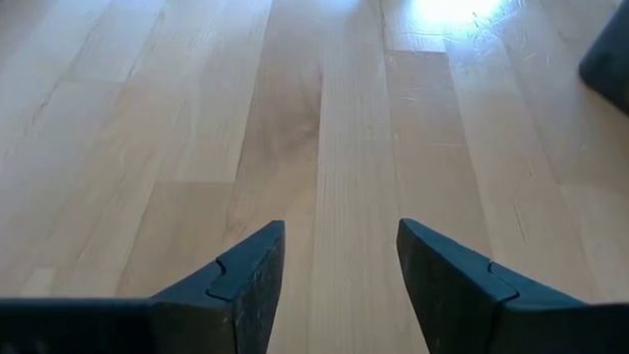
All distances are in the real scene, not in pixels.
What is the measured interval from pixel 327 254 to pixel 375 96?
11.8cm

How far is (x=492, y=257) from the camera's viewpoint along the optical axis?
6.57 inches

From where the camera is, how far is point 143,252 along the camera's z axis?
17.2 centimetres

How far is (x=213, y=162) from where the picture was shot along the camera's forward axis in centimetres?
20.1

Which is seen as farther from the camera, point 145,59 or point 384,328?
point 145,59

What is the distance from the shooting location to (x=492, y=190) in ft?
0.61

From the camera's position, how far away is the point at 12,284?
16.4cm

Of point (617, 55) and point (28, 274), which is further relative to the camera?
point (617, 55)

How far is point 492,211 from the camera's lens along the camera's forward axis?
0.592ft

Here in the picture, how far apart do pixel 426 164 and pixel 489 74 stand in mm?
99

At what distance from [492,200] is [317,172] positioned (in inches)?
3.99

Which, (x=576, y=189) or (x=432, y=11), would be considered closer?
(x=576, y=189)

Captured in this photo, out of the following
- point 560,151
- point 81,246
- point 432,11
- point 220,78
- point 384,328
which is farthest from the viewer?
point 432,11

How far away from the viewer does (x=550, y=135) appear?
0.21 metres

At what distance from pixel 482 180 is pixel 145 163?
204 millimetres

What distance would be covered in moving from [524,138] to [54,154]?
30.1 centimetres

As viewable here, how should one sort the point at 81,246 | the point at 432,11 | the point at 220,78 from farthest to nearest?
the point at 432,11 > the point at 220,78 > the point at 81,246

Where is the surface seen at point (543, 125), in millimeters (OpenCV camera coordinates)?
(149, -33, 211)

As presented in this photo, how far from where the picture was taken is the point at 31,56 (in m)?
0.26

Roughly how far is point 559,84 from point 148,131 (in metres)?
0.29

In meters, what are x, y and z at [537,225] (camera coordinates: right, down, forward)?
(0.121, 0.026, 0.176)

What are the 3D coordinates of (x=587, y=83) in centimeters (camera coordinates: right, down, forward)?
(19.4, -6.7, 23.1)

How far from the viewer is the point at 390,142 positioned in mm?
207
